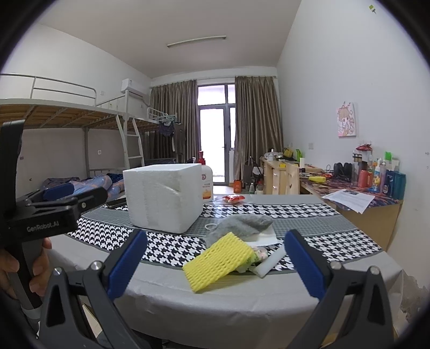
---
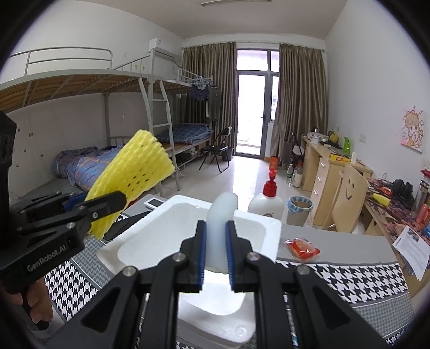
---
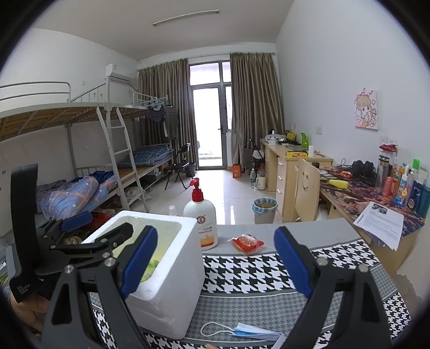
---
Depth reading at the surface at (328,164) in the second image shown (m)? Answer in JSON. {"result_m": 1.30}
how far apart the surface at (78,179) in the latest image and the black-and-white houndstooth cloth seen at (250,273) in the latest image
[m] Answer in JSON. {"result_m": 2.45}
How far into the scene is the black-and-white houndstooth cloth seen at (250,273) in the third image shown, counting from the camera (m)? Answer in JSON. {"result_m": 0.33}
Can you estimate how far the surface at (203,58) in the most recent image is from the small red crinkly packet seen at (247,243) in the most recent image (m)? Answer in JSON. {"result_m": 4.04}
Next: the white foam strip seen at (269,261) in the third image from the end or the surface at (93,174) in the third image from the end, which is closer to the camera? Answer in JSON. {"result": "white foam strip seen at (269,261) in the third image from the end"}
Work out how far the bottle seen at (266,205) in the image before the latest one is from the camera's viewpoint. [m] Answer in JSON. {"result_m": 0.31}
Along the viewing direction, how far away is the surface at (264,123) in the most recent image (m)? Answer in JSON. {"result_m": 3.25}
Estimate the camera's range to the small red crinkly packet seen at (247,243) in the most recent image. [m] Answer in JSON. {"result_m": 0.40}
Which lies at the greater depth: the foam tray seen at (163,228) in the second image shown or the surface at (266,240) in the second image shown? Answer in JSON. {"result": "foam tray seen at (163,228) in the second image shown"}
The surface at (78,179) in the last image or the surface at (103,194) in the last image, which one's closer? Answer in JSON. {"result": "surface at (103,194) in the last image"}
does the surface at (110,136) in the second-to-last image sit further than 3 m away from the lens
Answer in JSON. {"result": false}
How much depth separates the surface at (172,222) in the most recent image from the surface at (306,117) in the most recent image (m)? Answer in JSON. {"result_m": 1.71}
